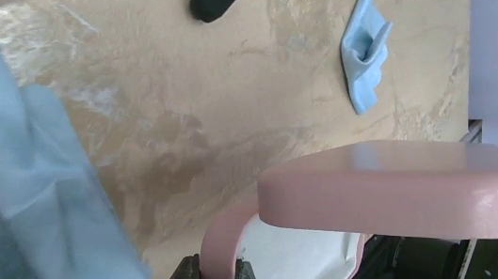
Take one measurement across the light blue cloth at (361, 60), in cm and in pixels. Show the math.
Actual span ~ 9.1 cm
Opposite edges: (353, 105), (373, 5)
Span in the image = sqrt((373 - 353)**2 + (105 - 5)**2) = 102 px
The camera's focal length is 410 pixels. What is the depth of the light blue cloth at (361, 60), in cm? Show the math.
Distance from the camera = focal length * actual span / span in the image = 410 * 9.1 / 102 = 36.6 cm
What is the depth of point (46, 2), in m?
0.181
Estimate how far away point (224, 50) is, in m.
0.256
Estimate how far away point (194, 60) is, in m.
0.241
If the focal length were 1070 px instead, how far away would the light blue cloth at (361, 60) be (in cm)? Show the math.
Distance from the camera = focal length * actual span / span in the image = 1070 * 9.1 / 102 = 95.5 cm
